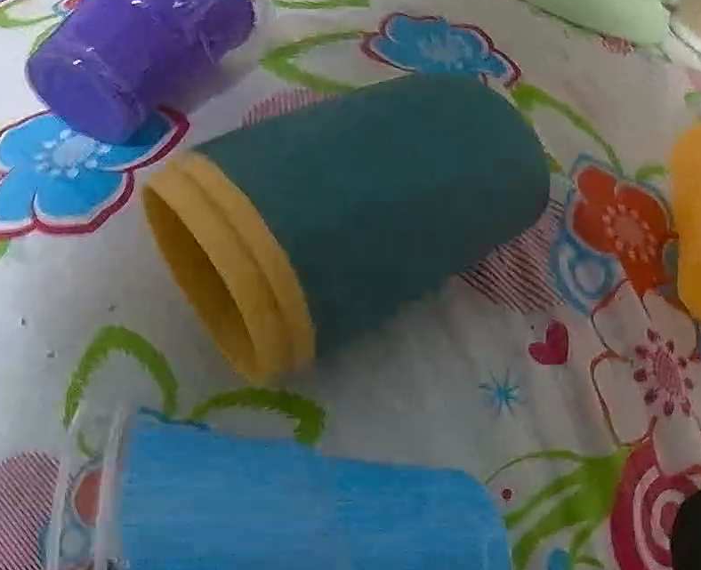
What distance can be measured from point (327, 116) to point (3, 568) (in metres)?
0.156

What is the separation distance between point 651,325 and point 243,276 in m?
0.157

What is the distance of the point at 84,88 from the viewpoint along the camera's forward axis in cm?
17.5

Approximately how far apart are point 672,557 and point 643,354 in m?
0.107

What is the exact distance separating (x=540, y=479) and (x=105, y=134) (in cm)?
20.1

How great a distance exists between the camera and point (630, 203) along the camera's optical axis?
8.92 inches

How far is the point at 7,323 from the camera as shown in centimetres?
15.8

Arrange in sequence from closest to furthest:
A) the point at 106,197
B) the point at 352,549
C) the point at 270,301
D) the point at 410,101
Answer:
the point at 352,549 → the point at 270,301 → the point at 410,101 → the point at 106,197

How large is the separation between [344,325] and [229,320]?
0.043m

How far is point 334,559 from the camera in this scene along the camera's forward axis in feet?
0.245

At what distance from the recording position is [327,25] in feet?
0.879

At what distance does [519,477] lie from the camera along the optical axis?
0.151m

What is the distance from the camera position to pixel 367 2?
28.9cm

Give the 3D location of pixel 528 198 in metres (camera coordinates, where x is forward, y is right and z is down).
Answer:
(0.156, 0.052, -0.027)

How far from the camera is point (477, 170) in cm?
14.5

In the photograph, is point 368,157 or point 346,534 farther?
point 368,157

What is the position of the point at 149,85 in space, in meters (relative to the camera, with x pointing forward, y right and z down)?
(0.184, -0.070, -0.077)

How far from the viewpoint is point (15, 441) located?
0.137 metres

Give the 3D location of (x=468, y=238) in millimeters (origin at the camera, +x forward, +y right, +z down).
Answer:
(144, 31, -13)

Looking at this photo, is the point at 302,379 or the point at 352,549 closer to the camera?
the point at 352,549

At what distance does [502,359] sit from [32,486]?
15.1 centimetres

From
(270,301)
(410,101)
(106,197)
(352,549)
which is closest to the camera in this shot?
(352,549)

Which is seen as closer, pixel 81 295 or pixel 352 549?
pixel 352 549
